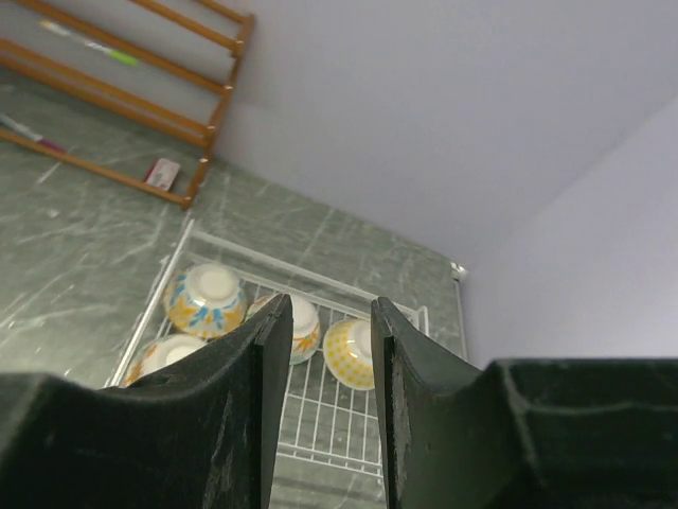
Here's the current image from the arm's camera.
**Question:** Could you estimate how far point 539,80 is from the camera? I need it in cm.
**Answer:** 68.6 cm.

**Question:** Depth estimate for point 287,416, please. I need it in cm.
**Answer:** 62.4 cm.

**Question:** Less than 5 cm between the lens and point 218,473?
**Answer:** Nope.

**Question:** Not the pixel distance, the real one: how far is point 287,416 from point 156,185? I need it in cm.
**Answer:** 45.4 cm.

